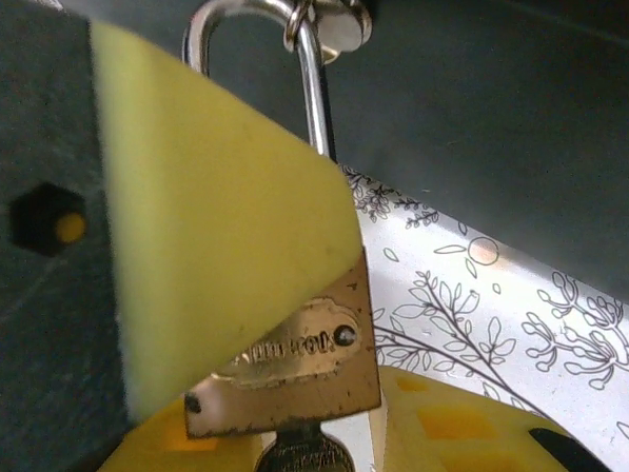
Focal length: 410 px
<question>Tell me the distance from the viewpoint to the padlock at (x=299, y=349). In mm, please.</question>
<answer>The camera is 59 mm from the padlock at (x=299, y=349).</answer>
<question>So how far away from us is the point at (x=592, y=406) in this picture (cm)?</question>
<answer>I'd estimate 10.8 cm.</answer>
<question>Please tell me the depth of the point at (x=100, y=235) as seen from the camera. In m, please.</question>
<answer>Estimated at 0.034 m.</answer>
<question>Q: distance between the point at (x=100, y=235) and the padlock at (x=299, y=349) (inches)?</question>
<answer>Close to 1.3 in.</answer>
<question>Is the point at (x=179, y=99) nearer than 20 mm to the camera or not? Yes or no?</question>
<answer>No</answer>
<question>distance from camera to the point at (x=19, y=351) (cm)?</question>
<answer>It's roughly 3.1 cm from the lens.</answer>
